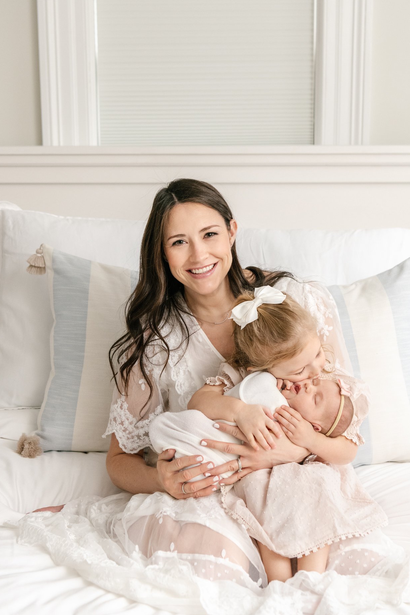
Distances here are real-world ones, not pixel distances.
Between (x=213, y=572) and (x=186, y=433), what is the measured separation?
294mm

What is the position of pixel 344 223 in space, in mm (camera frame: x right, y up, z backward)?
(571, 343, -2221)

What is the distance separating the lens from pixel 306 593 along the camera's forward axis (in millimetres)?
916

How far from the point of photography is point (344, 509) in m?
1.11

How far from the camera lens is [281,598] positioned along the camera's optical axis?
89cm

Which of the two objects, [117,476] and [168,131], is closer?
[117,476]

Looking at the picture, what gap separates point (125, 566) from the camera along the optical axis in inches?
39.4

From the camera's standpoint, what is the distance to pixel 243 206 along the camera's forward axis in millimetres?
2232

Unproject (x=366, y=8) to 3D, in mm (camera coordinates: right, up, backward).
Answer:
(643, 1193, -2179)

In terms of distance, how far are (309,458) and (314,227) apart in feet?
4.05

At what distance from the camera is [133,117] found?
233 centimetres

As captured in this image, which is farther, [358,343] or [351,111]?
[351,111]

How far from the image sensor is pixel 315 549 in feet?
3.39

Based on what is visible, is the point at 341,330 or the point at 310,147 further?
the point at 310,147

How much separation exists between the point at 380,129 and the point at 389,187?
25 cm

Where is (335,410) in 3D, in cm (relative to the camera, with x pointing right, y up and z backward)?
(29, -23, -121)

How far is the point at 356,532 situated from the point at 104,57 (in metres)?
2.09

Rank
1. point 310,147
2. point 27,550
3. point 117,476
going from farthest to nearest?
1. point 310,147
2. point 117,476
3. point 27,550

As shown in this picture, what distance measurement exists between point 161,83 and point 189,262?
4.15 ft

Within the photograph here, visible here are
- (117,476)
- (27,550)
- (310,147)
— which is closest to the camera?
(27,550)

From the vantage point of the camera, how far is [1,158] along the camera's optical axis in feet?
7.32

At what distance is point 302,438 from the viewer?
117cm

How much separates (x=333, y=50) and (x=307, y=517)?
1888 mm
